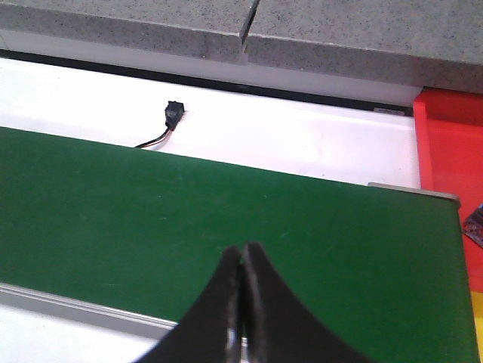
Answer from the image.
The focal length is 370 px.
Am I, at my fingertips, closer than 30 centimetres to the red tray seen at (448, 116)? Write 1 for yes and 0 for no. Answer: 0
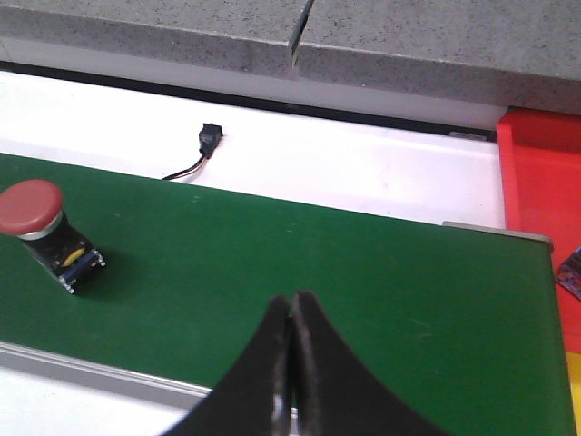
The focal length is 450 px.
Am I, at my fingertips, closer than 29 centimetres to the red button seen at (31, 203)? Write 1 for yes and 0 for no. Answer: 1
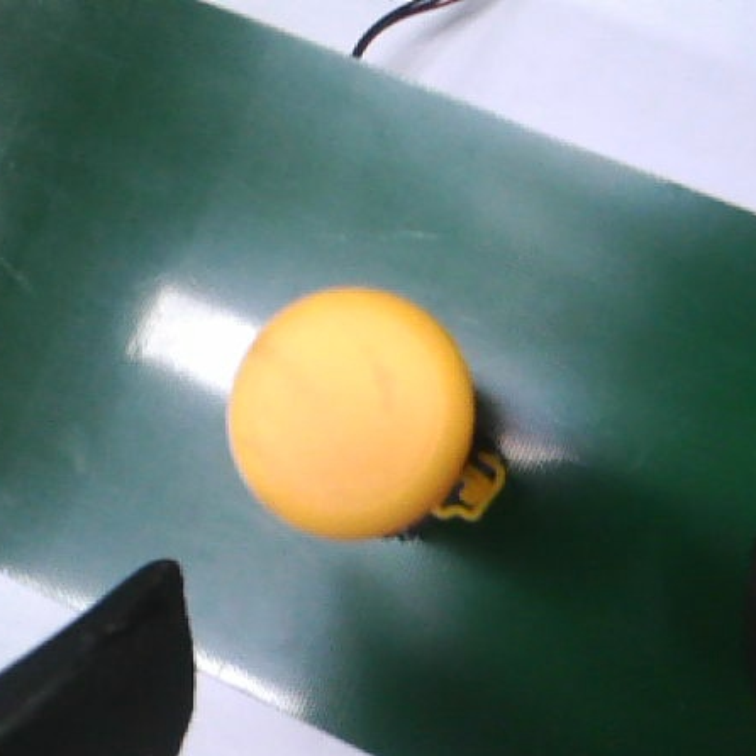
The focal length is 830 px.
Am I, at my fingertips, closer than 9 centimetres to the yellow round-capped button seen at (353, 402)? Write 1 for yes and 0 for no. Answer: 1
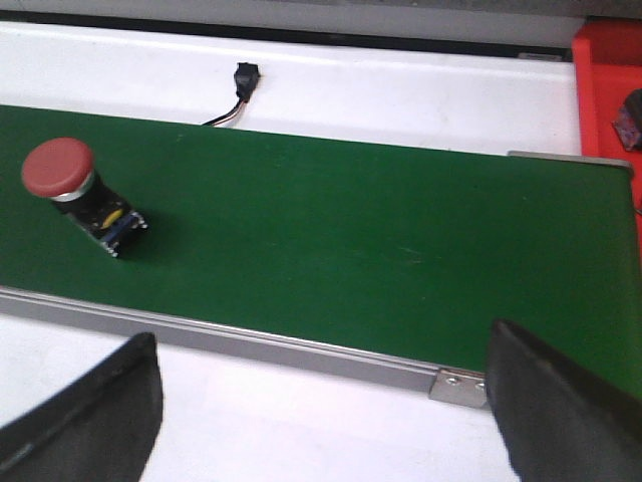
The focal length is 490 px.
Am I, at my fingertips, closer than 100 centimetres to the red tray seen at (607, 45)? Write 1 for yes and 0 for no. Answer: 1
